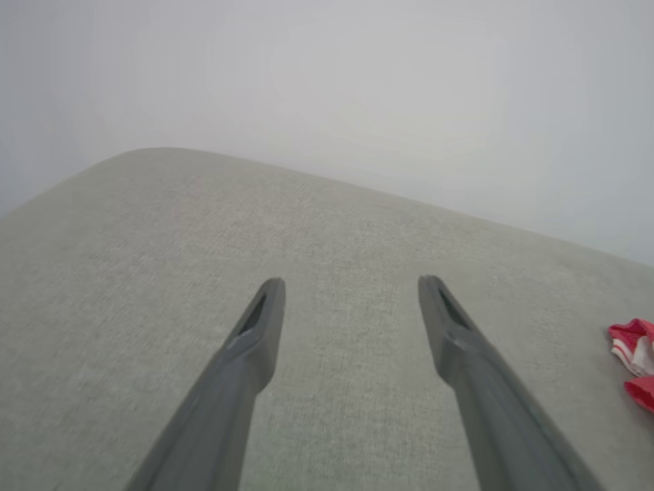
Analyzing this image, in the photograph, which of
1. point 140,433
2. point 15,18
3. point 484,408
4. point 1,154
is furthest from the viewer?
point 1,154

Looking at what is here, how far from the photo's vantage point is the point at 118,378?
190mm

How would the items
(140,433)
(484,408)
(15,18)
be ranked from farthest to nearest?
(15,18) > (140,433) > (484,408)

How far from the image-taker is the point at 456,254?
1.103 ft

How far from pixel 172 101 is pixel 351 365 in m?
0.554

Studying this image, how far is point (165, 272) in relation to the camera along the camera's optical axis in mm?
257

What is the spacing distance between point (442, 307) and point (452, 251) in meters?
0.270

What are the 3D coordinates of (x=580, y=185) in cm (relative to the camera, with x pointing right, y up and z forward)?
(46.4, 11.0, 56.9)

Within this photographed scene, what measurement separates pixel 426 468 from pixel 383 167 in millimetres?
494

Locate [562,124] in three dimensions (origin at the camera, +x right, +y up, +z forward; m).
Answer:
(0.390, 0.201, 0.514)

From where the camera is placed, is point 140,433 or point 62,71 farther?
point 62,71

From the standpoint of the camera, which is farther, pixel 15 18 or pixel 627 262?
pixel 15 18

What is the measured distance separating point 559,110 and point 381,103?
29.0cm

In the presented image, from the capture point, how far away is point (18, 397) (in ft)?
0.575

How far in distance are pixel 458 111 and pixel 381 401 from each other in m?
0.486

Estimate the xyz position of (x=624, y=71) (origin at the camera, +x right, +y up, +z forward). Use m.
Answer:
(0.457, 0.267, 0.457)

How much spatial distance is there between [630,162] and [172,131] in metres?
0.811

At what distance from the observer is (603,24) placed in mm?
427

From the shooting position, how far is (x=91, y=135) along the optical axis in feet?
2.065

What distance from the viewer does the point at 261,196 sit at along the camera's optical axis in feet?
1.227

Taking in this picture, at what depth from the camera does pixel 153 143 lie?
0.622 m

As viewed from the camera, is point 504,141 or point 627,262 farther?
point 504,141

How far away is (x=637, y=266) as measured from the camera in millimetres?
417
